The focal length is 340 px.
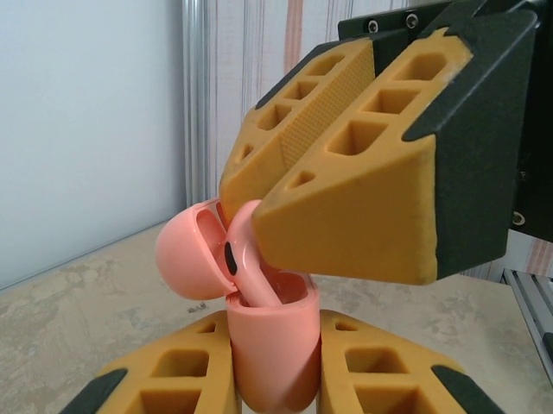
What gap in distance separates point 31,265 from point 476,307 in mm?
773

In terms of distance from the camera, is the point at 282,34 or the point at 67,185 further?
the point at 282,34

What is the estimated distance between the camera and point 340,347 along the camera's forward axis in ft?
0.237

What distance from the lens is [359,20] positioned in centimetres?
12.2

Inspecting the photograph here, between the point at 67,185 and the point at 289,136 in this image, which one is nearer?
the point at 289,136

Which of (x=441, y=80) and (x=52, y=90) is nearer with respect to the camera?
(x=441, y=80)

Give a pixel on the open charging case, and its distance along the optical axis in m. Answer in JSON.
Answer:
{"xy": [274, 371], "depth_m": 0.070}

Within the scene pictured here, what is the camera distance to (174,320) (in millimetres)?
452

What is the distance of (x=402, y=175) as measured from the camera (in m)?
0.061

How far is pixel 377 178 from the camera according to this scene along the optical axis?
6.2cm

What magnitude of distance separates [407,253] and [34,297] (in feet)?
1.886

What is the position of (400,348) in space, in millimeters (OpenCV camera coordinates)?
(27, 30, 70)

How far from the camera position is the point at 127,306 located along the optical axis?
0.477 metres

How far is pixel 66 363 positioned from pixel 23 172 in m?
0.372

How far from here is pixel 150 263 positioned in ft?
1.972

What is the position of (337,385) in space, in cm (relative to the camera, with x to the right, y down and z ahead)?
(1.2, 3.3, 6.1)

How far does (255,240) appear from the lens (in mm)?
77

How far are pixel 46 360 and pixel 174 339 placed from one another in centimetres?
40.5
